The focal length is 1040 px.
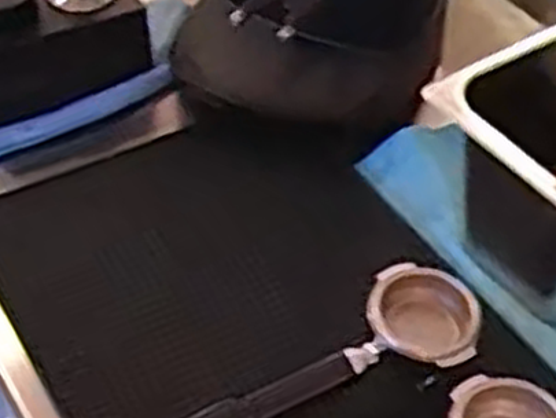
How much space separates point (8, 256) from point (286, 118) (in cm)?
25.4

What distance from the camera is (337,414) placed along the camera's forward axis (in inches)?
26.15

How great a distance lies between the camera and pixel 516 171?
66.2 centimetres

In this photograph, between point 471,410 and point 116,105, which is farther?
point 116,105

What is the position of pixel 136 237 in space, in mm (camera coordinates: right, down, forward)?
(-116, 23, 857)

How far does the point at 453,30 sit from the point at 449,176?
0.576ft

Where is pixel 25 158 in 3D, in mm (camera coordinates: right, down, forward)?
(-206, -41, 853)

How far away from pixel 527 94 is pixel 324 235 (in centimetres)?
22.8

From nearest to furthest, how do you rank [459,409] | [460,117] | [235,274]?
[459,409], [460,117], [235,274]

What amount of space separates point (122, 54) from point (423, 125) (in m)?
0.266

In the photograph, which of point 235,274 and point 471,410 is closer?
point 471,410

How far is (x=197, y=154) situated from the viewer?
2.886 feet

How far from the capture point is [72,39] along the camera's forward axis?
0.873 m

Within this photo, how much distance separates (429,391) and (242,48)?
337mm

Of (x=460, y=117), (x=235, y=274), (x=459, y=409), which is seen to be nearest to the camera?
(x=459, y=409)

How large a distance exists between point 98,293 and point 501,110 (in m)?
0.355

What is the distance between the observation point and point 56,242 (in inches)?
33.18

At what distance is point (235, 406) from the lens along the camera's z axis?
0.648 metres

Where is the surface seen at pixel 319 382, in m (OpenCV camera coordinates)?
(0.026, 0.111, 0.659)

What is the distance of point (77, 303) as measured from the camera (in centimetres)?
83.7

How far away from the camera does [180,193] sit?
34.26 inches

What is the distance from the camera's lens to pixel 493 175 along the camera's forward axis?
69.4cm

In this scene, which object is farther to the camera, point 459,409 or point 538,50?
point 538,50
